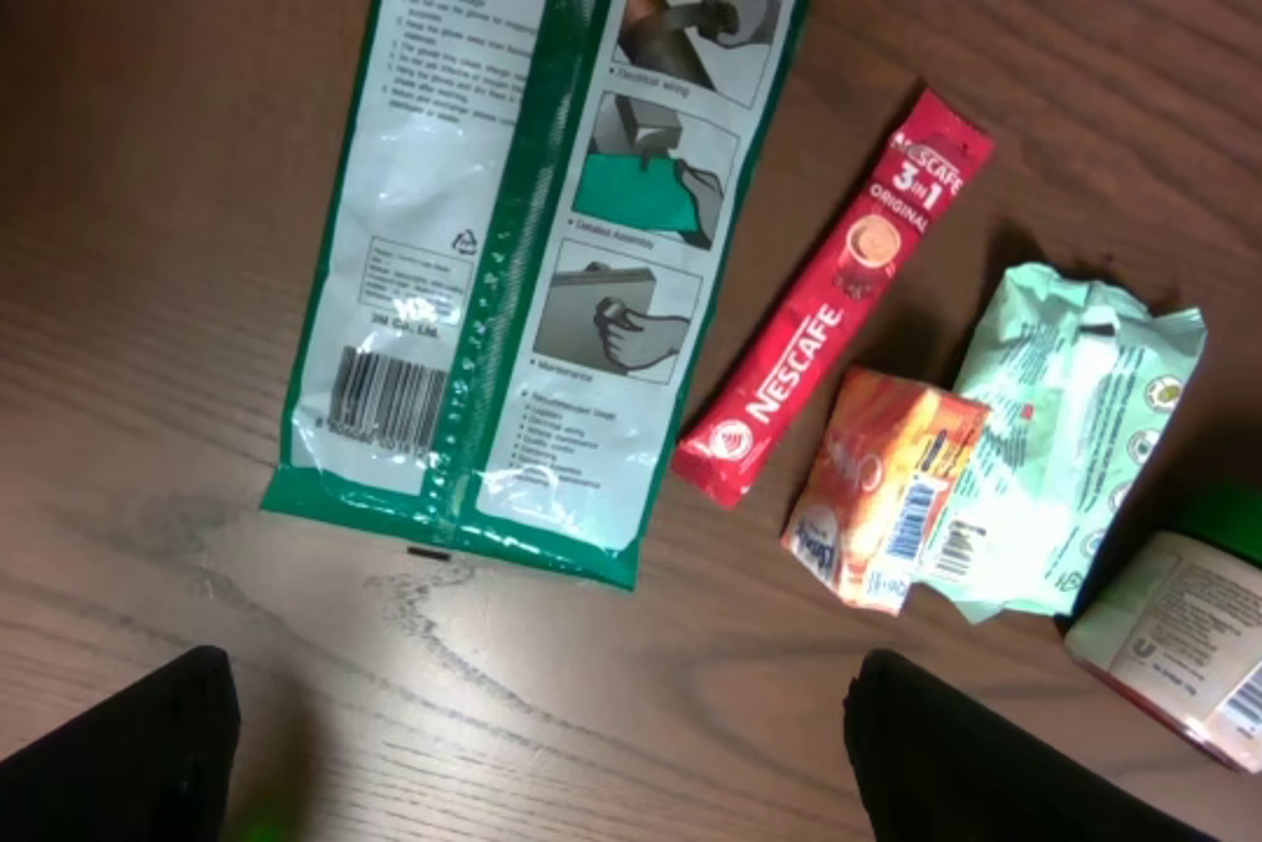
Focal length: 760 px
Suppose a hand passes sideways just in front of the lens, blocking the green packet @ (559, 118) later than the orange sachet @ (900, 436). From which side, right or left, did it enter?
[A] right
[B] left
[A]
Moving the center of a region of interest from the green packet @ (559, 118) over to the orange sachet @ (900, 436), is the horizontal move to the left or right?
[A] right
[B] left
[A]
